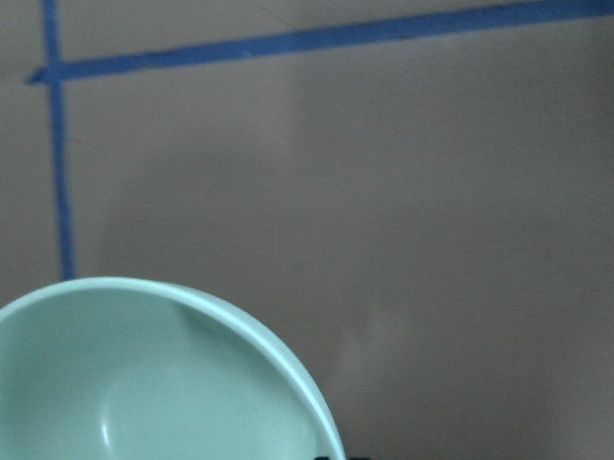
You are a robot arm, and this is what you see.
* **distance camera to the surface at [123, 335]:** 0.19 m
* **closer one (the surface at [464, 221], the surface at [14, 72]):** the surface at [464, 221]
* **measured distance the surface at [275, 237] to the surface at [14, 72]:** 0.18 m
* **distance the surface at [135, 448] to the surface at [519, 363]:** 0.17 m
* **the surface at [275, 237] or the surface at [135, 448] farther away:** the surface at [275, 237]
* **measured depth of the surface at [199, 96]:** 0.25 m
* **depth of the surface at [519, 363]:** 0.22 m
* **estimated 3D distance, the surface at [199, 96] to the surface at [464, 221]:** 0.14 m
